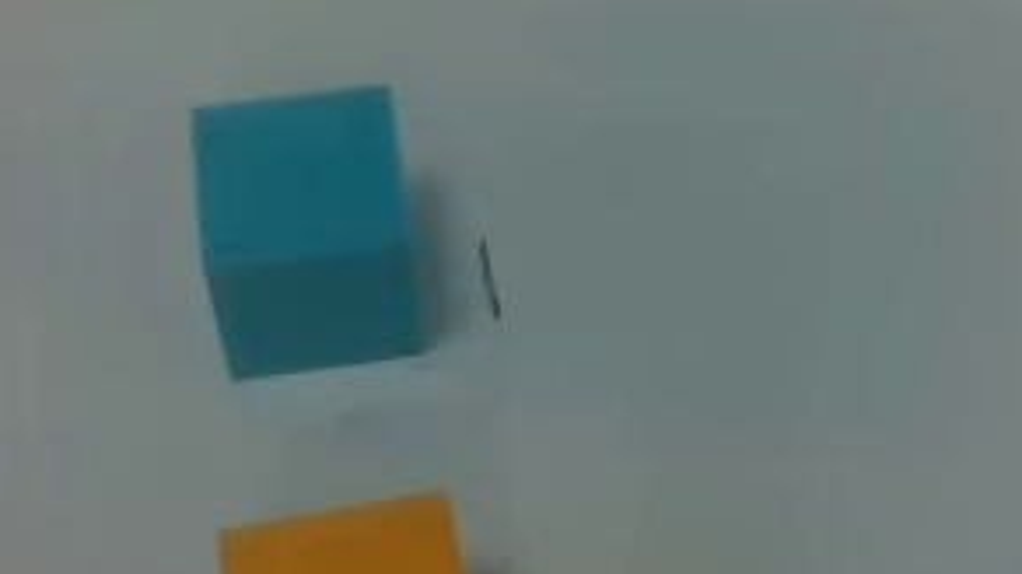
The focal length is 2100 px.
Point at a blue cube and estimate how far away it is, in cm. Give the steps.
Position in the image: (299, 173)
Edge pixels: (288, 99), (326, 366)
Size in the image = sqrt((326 - 288)^2 + (366 - 99)^2) = 270 px
True size ≈ 5.4 cm
Depth = focal length * true size / size in the image = 2100 * 5.4 / 270 = 42.0 cm
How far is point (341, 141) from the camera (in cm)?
41.7
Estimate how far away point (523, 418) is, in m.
0.42
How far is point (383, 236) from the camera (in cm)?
40.3
